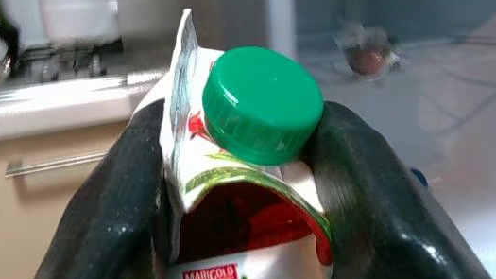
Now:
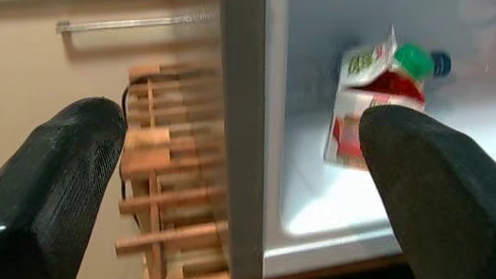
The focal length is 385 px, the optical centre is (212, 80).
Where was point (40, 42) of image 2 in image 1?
out of view
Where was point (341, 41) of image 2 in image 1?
hidden
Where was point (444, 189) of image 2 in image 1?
on the gripper
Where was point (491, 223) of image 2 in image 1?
on the gripper
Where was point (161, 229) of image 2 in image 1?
out of view
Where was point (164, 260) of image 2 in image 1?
out of view
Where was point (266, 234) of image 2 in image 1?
out of view
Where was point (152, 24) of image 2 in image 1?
hidden
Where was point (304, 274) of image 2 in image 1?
out of view
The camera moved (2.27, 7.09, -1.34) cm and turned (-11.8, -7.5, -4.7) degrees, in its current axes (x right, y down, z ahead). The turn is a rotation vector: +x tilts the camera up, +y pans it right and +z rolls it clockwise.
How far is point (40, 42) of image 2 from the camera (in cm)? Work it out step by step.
In image 1: out of view, so can't triangulate
Depth by eye ≈ 61.5 cm
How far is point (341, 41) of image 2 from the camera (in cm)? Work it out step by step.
In image 1: hidden, so can't triangulate
Depth by eye ≈ 41.5 cm
